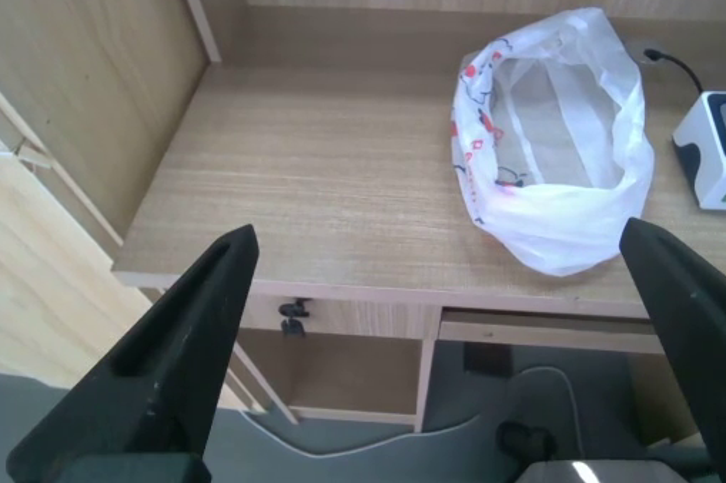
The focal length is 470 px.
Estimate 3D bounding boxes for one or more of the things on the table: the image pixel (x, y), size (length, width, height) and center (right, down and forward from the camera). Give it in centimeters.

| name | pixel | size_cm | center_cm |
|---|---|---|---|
| white plastic bag | [554, 156] | [35.2, 19.9, 9.3] | [19.6, -12.8, 48.7] |

